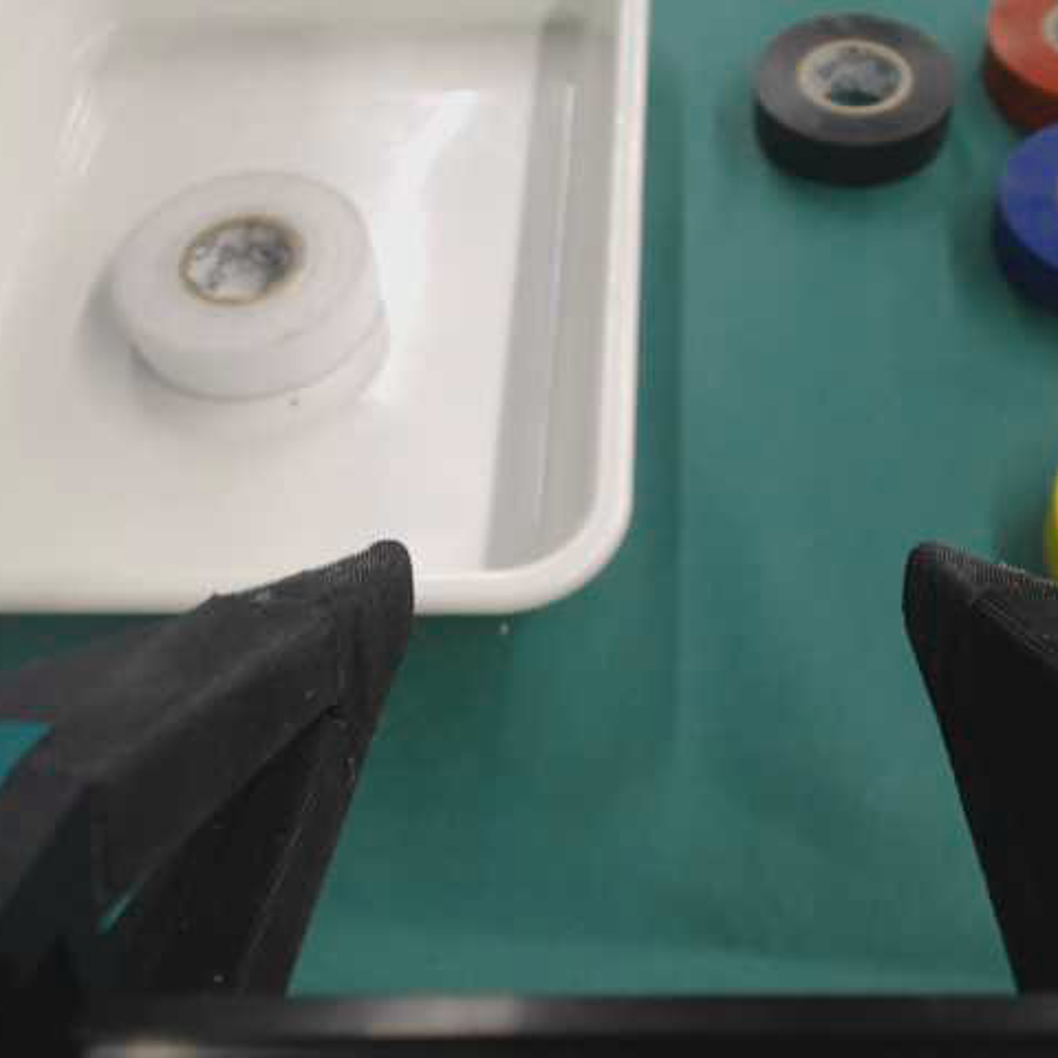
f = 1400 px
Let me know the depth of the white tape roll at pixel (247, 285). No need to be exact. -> It's 43 cm away.
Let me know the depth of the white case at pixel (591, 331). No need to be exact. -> It's 39 cm away.
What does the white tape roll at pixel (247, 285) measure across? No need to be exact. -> Somewhere near 7 cm.
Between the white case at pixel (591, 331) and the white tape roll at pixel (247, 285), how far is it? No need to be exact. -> I'd say 12 cm.
